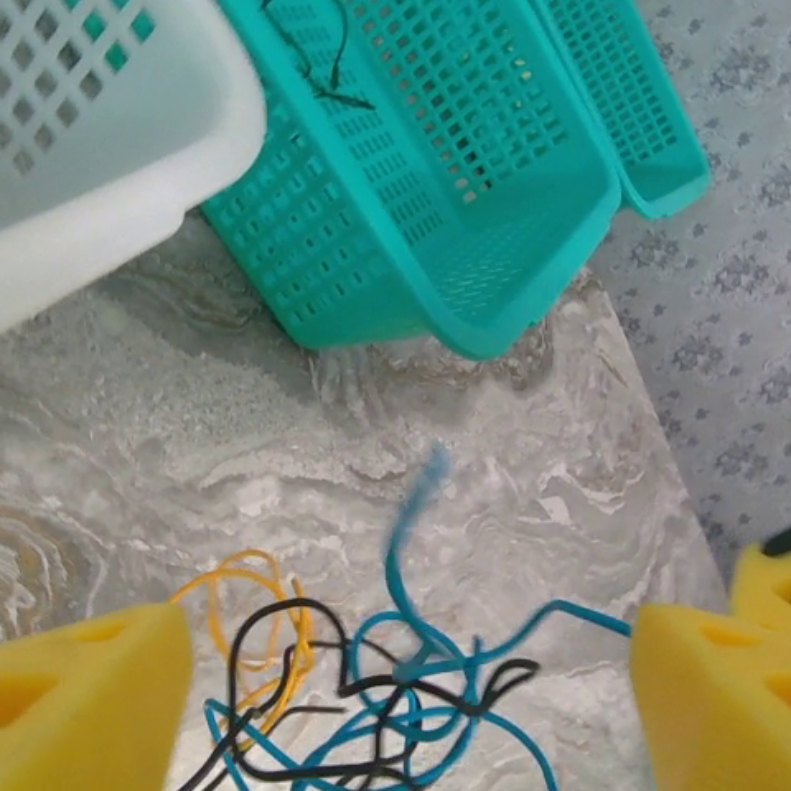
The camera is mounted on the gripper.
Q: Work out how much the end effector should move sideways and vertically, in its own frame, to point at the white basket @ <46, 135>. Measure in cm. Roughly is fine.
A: 12 centimeters to the left and 6 centimeters up
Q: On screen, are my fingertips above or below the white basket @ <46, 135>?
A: below
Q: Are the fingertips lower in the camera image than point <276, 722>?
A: no
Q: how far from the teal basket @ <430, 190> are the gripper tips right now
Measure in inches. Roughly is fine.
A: roughly 15 inches
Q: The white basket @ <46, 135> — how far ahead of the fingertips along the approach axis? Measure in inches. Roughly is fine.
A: roughly 6 inches
